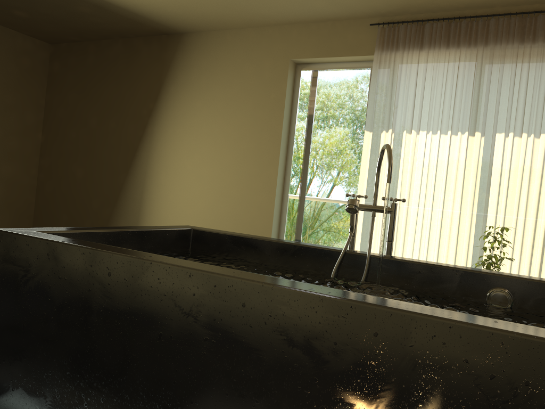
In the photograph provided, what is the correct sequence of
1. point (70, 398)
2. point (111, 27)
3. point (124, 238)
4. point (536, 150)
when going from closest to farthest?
point (70, 398) < point (124, 238) < point (536, 150) < point (111, 27)

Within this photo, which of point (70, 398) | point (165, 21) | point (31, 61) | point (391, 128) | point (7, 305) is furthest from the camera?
point (31, 61)

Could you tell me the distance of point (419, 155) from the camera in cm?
403

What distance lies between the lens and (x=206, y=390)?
1.17m

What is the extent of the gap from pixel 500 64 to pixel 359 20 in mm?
1305

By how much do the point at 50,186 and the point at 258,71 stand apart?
3.28 meters

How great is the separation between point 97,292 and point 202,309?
363mm

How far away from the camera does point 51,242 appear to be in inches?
56.8

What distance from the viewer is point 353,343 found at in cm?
100

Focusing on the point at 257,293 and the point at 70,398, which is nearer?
the point at 257,293

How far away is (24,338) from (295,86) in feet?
12.5

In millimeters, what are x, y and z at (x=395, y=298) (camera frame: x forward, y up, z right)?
(1650, -354, 431)

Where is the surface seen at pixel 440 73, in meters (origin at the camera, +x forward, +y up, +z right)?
(3.97, 1.04, 1.42)

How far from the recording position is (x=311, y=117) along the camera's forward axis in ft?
15.5

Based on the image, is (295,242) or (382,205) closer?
(295,242)

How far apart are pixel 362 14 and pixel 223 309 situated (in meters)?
3.75

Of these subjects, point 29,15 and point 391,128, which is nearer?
point 391,128

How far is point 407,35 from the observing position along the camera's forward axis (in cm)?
411

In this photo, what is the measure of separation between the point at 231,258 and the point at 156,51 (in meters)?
3.92

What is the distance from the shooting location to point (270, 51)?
188 inches

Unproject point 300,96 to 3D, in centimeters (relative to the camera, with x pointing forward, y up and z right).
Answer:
(479, 103, 28)

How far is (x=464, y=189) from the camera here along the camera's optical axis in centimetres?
384

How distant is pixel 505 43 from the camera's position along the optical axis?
375 centimetres
